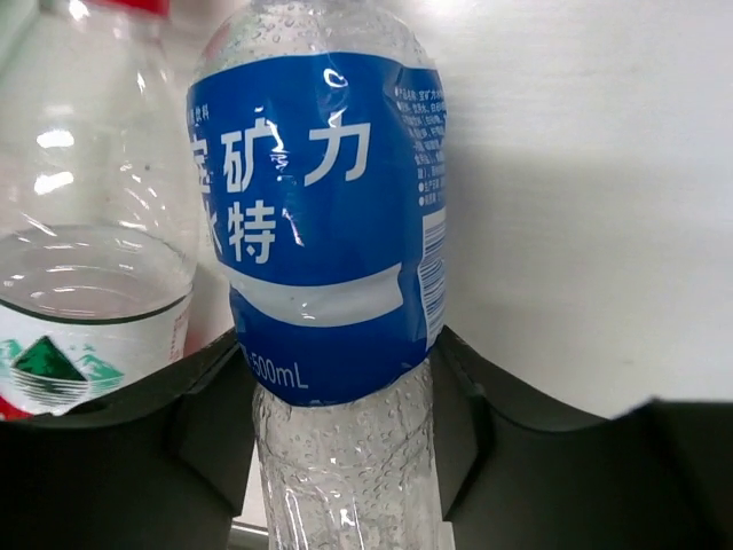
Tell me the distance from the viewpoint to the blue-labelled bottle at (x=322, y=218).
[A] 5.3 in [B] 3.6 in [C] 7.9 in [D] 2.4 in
[B]
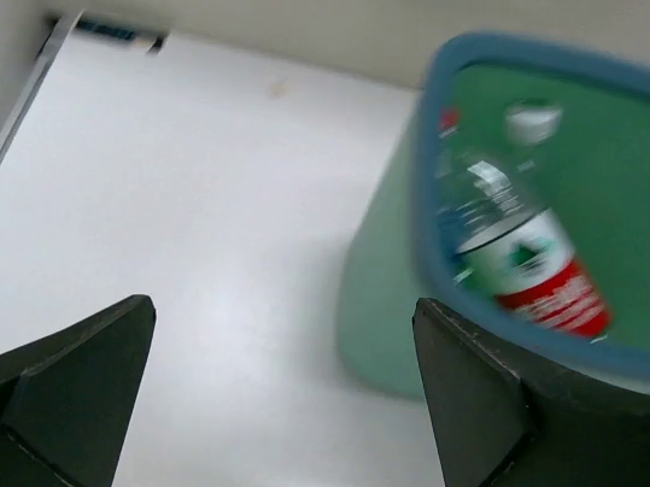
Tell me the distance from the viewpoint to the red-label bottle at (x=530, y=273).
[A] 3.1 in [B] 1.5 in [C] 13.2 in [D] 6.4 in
[C]
